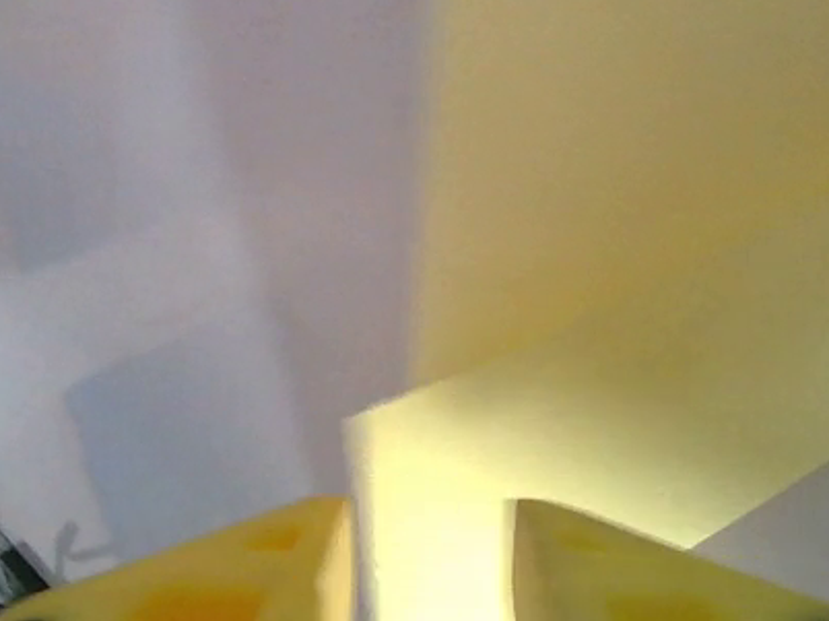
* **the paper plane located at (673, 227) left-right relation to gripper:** right
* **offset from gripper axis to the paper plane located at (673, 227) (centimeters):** 2.9 to the right / 3.0 up
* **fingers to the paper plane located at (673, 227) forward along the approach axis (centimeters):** 2.0
